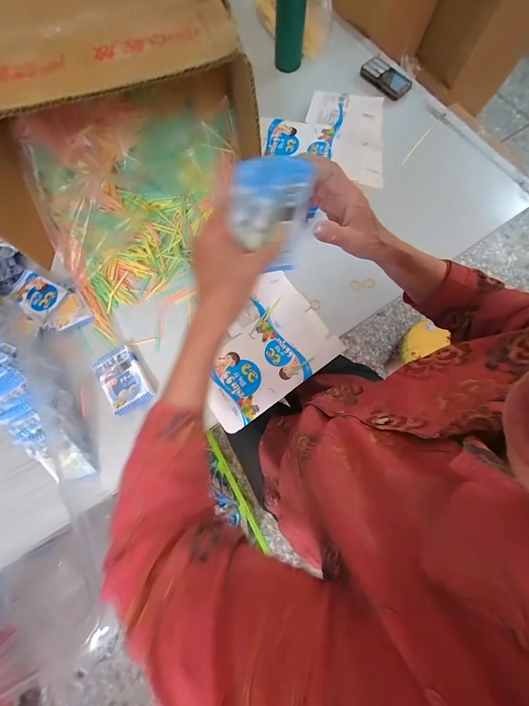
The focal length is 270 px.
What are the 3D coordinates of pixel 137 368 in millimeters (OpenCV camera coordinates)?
(-225, 28, 475)

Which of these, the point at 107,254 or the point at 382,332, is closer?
the point at 107,254

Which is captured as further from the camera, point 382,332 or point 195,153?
point 382,332

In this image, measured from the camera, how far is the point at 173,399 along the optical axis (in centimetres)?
23.1

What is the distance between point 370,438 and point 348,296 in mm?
343

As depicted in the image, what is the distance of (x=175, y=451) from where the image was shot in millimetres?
222

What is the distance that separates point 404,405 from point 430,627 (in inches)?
8.15

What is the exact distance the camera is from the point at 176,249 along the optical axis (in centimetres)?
54.0

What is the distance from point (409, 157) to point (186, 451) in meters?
0.82

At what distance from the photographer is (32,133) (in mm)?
441

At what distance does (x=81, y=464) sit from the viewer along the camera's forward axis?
1.434 ft

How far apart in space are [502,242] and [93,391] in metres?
1.90

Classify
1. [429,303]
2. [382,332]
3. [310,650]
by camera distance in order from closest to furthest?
[310,650] → [429,303] → [382,332]

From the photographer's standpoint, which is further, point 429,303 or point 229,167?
point 229,167

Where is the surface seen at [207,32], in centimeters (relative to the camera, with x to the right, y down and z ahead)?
(-6.5, -36.4, 30.4)

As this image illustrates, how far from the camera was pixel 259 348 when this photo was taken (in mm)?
496

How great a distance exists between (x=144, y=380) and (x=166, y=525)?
1.021ft

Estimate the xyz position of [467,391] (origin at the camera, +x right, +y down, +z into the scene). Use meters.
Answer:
(0.191, 0.036, 0.251)

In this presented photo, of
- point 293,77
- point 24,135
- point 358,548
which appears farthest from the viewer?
point 293,77

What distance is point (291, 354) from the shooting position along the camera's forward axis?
49.0cm

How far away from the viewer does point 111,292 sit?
1.689 feet

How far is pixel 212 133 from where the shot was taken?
0.46 metres

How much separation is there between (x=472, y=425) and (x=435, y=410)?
6.9 cm
